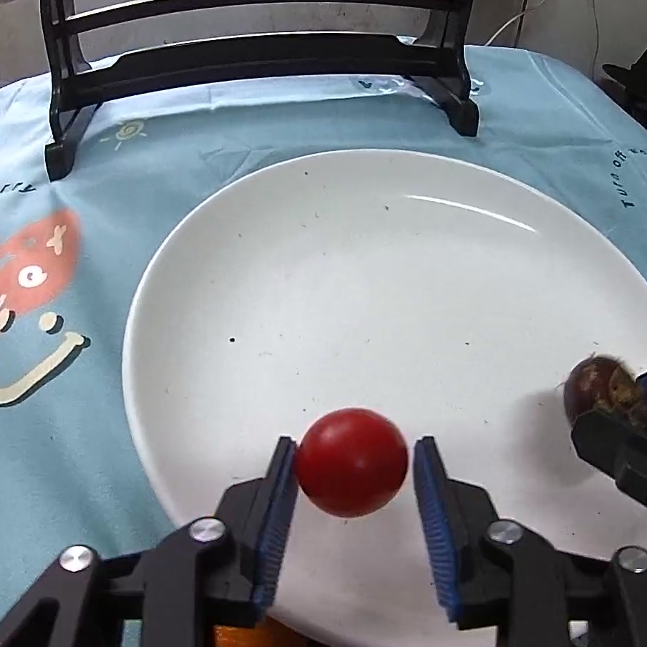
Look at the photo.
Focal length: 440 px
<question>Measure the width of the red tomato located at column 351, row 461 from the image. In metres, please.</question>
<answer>0.030m</answer>
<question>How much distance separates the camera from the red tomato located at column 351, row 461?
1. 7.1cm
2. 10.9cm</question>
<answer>2. 10.9cm</answer>
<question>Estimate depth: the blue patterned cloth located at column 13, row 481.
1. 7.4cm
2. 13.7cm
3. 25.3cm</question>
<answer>2. 13.7cm</answer>
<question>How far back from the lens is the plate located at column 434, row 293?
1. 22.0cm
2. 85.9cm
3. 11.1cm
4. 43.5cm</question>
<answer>1. 22.0cm</answer>
